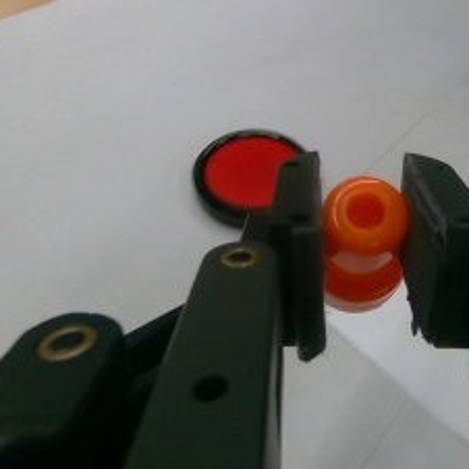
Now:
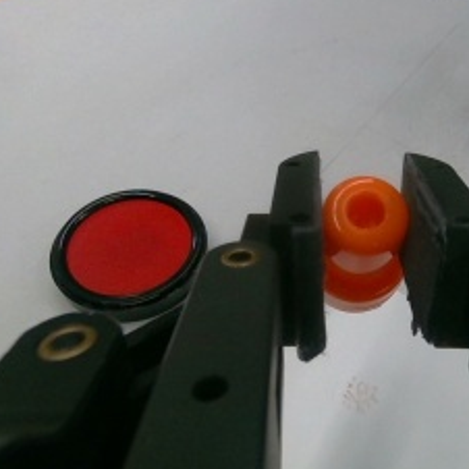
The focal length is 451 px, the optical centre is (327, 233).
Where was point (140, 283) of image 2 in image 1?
[266, 201]
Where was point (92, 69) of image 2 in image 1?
[210, 38]
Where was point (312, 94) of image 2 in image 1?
[398, 68]
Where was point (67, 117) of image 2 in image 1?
[193, 75]
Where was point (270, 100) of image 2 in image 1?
[362, 71]
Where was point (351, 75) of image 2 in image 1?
[433, 54]
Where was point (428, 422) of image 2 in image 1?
out of view
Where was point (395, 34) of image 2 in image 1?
out of view
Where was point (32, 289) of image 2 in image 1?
[177, 202]
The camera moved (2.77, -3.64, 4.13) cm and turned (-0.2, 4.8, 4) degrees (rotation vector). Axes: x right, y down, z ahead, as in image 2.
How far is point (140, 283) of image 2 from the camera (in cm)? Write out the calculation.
Same point in image 1: (266, 201)
Lens distortion: small
With the camera's turn undone = (266, 201) rotated by (0.2, -4.8, -4) degrees = (225, 205)
Parallax in x = 225 - 140 = 85 px
Pixels from centre = 225 - 327 = -102 px
Depth = (focal length * move right - pixels from centre * move ahead) / parallax = (451 * 2.77 - (-102) * 4.13) / 85 = (1249.27 - (-421.26)) / 85 = 1670.53 / 85 = 19.7 cm
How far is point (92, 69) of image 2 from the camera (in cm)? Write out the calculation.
Same point in image 1: (210, 38)
Lens distortion: small
With the camera's turn undone = (210, 38) rotated by (0.2, -4.8, -4) degrees = (155, 41)
Parallax in x = 155 - 92 = 63 px
Pixels from centre = 155 - 327 = -172 px
Depth = (focal length * move right - pixels from centre * move ahead) / parallax = (451 * 2.77 - (-172) * 4.13) / 63 = (1249.27 - (-710.36)) / 63 = 1959.63 / 63 = 31.1 cm
